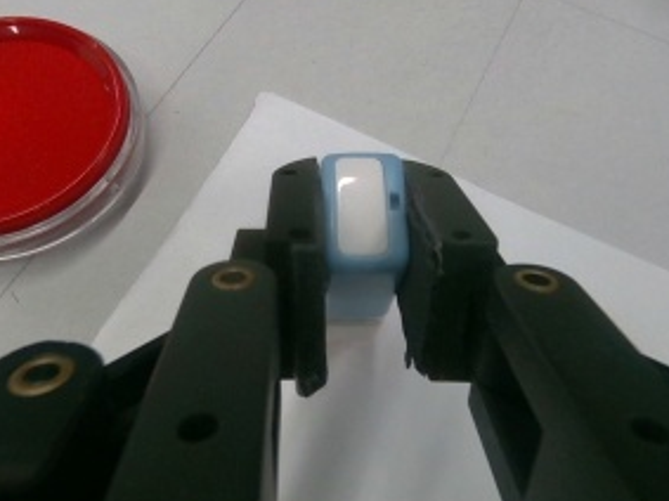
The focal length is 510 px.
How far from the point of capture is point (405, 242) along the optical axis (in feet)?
0.329

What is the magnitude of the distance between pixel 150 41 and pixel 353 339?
125 millimetres

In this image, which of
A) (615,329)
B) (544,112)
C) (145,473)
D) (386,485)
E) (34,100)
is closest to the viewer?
(145,473)

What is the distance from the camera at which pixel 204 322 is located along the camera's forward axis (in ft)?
0.226

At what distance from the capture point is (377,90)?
17.6cm

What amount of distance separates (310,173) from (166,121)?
79mm

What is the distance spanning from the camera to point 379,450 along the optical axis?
0.427ft

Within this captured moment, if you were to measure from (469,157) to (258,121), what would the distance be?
0.070 metres

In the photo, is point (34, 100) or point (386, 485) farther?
point (34, 100)

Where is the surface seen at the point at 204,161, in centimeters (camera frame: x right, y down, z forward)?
(-4.1, -2.8, 16.0)

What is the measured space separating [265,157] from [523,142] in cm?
8.6

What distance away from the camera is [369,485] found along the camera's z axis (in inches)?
4.99

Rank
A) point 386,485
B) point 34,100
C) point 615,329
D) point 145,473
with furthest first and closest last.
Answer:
point 34,100 → point 386,485 → point 615,329 → point 145,473

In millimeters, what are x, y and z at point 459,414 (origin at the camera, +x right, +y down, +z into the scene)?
(33, 43, 135)

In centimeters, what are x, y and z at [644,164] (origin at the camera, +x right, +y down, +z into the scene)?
(10.3, -2.9, 17.3)

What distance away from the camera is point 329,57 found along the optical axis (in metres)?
0.181

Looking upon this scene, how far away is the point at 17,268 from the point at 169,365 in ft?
0.349

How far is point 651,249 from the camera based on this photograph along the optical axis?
160 millimetres

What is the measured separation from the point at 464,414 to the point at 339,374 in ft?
0.113

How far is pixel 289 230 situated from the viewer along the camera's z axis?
8.9 centimetres

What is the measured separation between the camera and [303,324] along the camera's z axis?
88 mm

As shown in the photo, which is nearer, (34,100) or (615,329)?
(615,329)

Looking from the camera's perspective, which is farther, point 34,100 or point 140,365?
point 34,100
